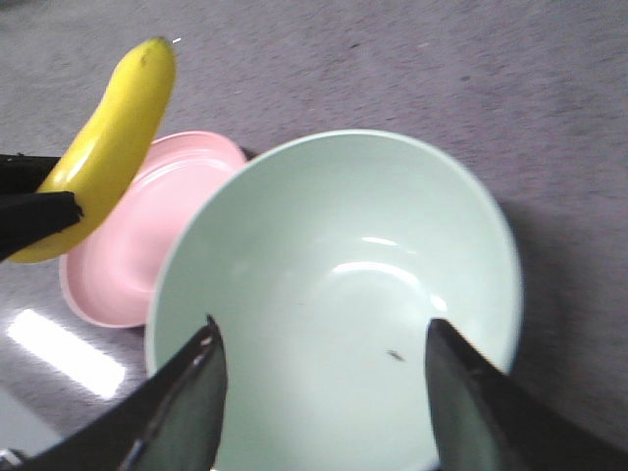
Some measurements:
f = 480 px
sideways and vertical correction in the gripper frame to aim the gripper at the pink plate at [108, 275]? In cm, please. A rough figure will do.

Left: 19 cm, down: 13 cm.

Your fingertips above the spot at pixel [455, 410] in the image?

Yep.

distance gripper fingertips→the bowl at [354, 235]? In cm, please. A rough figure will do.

~21 cm.

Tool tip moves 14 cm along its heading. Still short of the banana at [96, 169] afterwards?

Yep.

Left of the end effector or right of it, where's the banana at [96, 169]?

Left.

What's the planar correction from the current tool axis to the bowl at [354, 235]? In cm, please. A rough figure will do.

Right: 3 cm, down: 5 cm.

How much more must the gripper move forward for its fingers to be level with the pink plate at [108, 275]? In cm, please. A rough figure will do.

~30 cm.

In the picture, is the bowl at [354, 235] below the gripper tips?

Nope.

